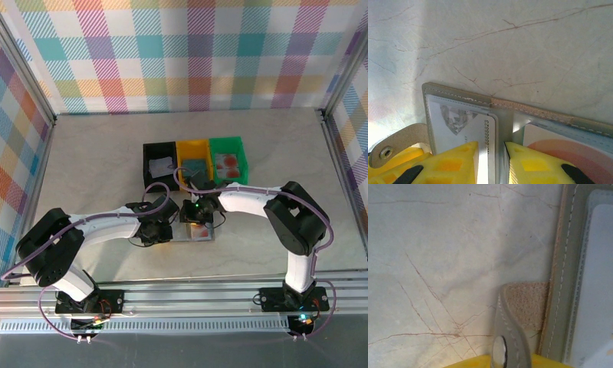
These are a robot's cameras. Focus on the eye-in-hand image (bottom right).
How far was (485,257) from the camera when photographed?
0.076 meters

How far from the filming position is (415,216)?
0.230 feet

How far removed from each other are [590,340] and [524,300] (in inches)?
1.44

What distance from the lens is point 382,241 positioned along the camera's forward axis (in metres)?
0.071

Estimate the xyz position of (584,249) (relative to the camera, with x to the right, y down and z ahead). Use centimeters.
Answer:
(3.7, -1.1, 7.7)

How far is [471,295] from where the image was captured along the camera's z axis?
3.11 inches

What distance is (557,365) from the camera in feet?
0.234

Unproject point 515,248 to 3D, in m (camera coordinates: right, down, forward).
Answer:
(0.010, -0.010, 0.076)

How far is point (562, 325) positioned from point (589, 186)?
0.056 metres

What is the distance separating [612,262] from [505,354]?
57 mm

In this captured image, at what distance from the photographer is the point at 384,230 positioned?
7.0 centimetres

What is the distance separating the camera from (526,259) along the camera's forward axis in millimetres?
78

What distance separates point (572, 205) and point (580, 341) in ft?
0.189

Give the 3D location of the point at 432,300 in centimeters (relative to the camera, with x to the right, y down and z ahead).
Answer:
(-2.2, 1.0, 7.8)

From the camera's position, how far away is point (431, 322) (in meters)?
0.080

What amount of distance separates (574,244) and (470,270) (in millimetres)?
42

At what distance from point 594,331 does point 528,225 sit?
5.5 centimetres

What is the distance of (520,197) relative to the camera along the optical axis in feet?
0.236
